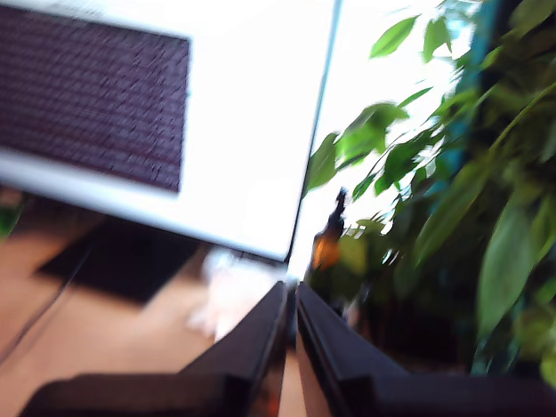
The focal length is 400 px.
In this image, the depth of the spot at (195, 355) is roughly 50.9 cm.
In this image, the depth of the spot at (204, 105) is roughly 46.7 cm.
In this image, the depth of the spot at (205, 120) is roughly 47.3 cm.
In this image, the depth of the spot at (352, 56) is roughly 51.4 cm.
